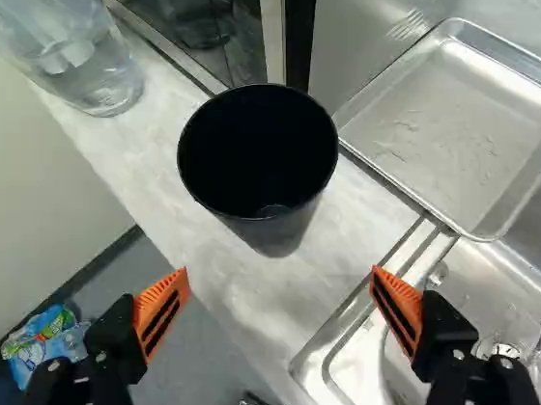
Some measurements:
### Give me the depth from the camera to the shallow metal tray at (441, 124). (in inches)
12.2 in, roughly.

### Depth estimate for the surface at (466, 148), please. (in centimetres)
Maybe 29.2 cm.

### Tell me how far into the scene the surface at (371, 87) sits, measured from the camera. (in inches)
12.6 in, roughly.

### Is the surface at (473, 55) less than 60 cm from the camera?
Yes.

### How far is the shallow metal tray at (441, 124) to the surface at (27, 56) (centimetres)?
Best guess: 51.8 cm.

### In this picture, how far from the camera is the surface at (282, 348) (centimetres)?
Somewhere near 22.4 cm.

